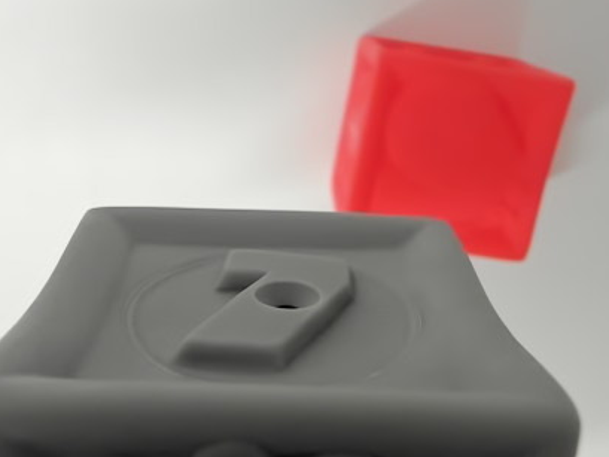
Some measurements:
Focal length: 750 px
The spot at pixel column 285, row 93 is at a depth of 0.257 metres.
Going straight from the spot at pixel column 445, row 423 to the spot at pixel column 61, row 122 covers 0.217 metres.
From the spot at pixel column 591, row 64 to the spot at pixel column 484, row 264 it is 0.078 metres.
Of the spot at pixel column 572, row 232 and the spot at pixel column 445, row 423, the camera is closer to the spot at pixel column 445, row 423.
